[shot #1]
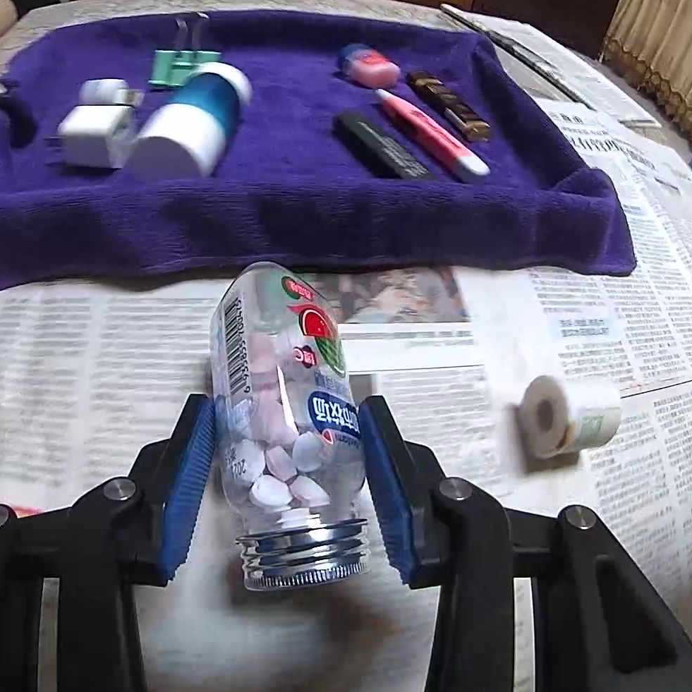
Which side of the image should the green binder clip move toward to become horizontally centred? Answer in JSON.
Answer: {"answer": "right"}
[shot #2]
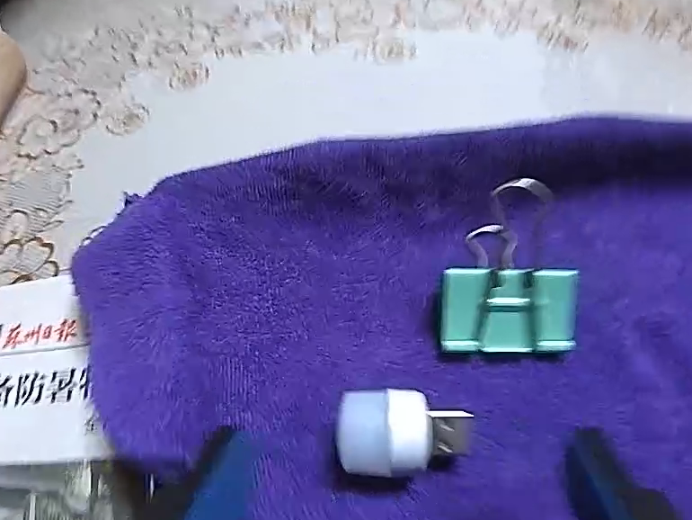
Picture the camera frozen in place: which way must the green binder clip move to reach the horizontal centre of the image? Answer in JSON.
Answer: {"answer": "left"}
